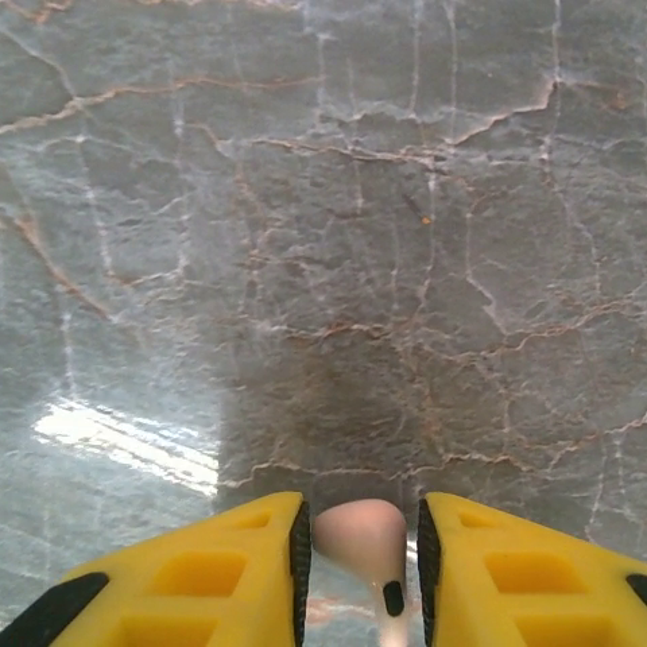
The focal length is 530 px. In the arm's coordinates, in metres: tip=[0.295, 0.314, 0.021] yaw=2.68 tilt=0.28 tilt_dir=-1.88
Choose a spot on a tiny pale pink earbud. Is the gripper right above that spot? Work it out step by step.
Tiny pale pink earbud: at (360, 535)
Going straight down, the gripper lands at: (366, 514)
Offset right in the picture ≈ 0.000 m
Offset up in the picture ≈ -0.004 m
Picture right, in the arm's axes = (cos(yaw), sin(yaw)) = (cos(2.68), sin(2.68)) = (-0.895, 0.445)
Picture up, in the arm's axes = (-sin(yaw), cos(yaw)) = (-0.445, -0.895)
Move = offset right * picture right + offset up * picture up = 0.000 * (-0.895, 0.445) + (-0.004) * (-0.445, -0.895) = (0.002, 0.004) m
Target = tip + move = (0.295, 0.314) + (0.002, 0.004) = (0.297, 0.318) m
Distance to move = sqrt(0.002^2 + 0.004^2) = 0.004 m
Lined up (within 0.02 m)? 0.004 < 0.02, so yes
